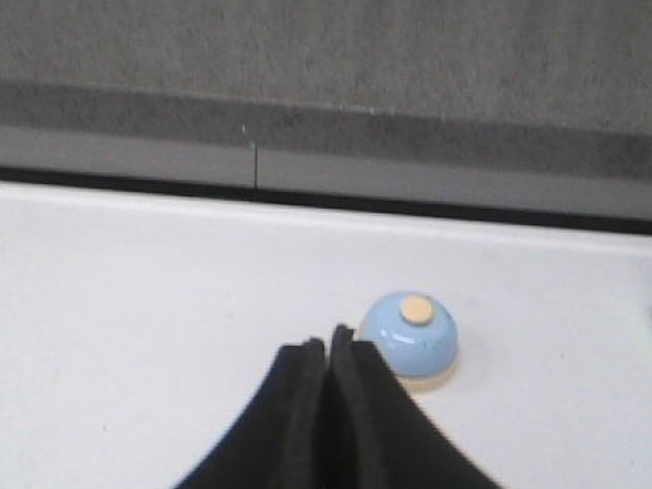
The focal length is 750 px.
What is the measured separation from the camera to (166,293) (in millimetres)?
491

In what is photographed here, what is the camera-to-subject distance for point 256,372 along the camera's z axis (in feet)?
1.474

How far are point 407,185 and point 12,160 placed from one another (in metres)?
0.294

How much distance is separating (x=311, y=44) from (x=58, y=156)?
0.205 m

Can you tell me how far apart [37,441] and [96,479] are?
0.042 meters

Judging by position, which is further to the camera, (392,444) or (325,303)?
(325,303)

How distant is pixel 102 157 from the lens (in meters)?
0.550

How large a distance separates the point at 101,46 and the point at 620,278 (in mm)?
406

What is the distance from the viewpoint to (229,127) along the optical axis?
51.1 centimetres

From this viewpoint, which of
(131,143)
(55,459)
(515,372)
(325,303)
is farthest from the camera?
(131,143)

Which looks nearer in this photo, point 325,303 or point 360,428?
point 360,428

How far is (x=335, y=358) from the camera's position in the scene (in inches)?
4.49

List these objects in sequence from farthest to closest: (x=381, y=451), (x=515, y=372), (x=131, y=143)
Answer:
(x=131, y=143) > (x=515, y=372) > (x=381, y=451)

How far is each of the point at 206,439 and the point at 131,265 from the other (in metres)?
0.148

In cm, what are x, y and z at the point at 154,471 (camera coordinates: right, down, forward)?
(-9.0, 11.8, 39.7)

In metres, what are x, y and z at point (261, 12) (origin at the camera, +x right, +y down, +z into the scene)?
(-0.052, -0.188, 0.600)

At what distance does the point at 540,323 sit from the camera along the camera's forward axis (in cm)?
49.2

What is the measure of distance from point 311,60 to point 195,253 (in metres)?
0.164

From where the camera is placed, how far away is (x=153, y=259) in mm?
513

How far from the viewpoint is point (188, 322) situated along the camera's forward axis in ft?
1.555

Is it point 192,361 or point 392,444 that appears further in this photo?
point 192,361

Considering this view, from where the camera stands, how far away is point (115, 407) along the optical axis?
1.392ft

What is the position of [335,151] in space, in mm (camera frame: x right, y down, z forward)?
(7, -65, 520)
